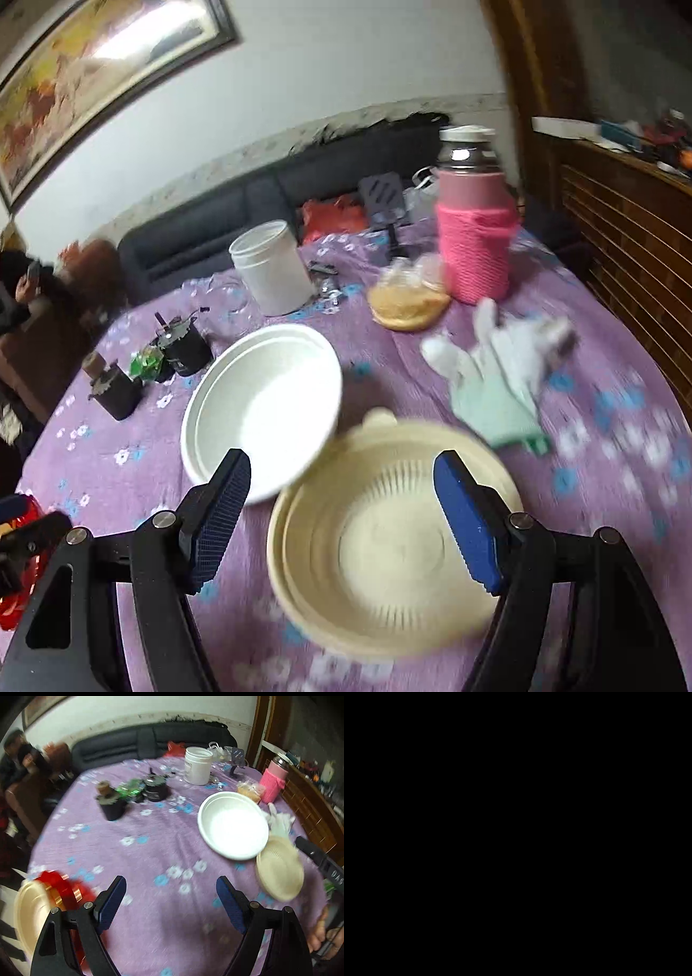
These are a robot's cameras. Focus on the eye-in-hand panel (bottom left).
How far from the red bowl @ (62,889) is the white bowl @ (233,825)?
Answer:
around 370 millimeters
the white bowl @ (233,825) vs the red bowl @ (62,889), which is further away
Answer:
the white bowl
At what distance from the camera does point (220,743) appear?
Answer:
around 1051 millimeters
Is point (194,931) more remote from the camera than point (87,859)? True or false?
Answer:
false
